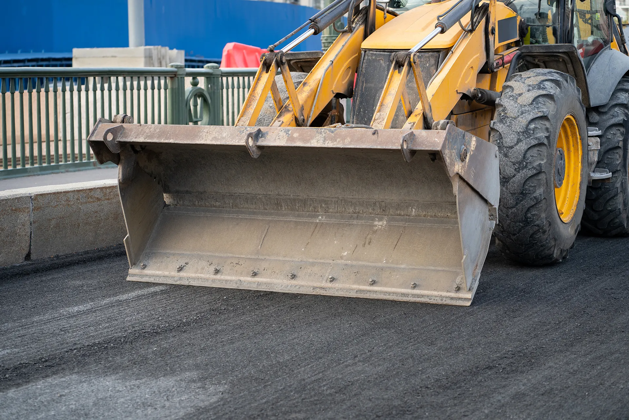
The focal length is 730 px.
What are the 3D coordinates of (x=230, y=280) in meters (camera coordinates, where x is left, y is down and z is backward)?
(0.55, 0.46, -4.78)

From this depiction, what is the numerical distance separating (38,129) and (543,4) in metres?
4.81

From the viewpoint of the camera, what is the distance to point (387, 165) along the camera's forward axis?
4.79 meters

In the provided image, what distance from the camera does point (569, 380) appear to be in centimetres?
338

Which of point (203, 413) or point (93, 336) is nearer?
point (203, 413)

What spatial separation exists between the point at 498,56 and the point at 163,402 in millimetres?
3858

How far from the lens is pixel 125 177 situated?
491 cm

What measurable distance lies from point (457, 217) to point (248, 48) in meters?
11.8

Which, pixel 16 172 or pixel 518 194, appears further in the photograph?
pixel 16 172

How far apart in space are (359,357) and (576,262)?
265 centimetres

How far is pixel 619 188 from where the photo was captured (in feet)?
20.4

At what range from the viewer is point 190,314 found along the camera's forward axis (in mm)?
4367

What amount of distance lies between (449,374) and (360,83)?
2.79 m

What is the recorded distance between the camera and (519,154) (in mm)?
4848

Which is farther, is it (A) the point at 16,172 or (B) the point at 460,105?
(A) the point at 16,172

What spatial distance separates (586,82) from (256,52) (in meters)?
10.6

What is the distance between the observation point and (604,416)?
9.89 ft

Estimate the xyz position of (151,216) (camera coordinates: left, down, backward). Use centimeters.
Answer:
(116, 5, -524)

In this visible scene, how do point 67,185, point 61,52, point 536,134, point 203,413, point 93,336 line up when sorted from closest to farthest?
point 203,413 < point 93,336 < point 536,134 < point 67,185 < point 61,52

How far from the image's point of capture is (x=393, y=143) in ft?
13.1

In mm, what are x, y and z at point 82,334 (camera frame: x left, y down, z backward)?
(1283, 686, -4047)

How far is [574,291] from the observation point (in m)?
4.81

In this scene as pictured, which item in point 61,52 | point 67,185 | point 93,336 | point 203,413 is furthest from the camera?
point 61,52
